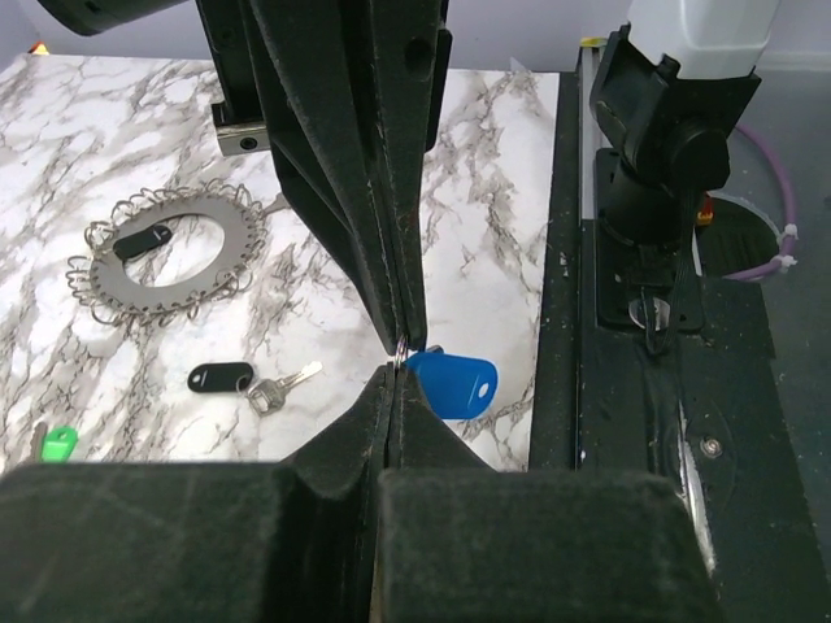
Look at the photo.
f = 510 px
Prompt: If you packed items into a bag while scanning the picture left to right, would the black tag near (209,377) go in after the blue key near (457,383)? Format: JSON
Response: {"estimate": "no"}

Prompt: To increase the gap between the black tag near (209,377) and the blue key near (457,383) by moving only the black tag near (209,377), do I sweep it right or left in the image? Format: JSON
Response: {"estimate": "left"}

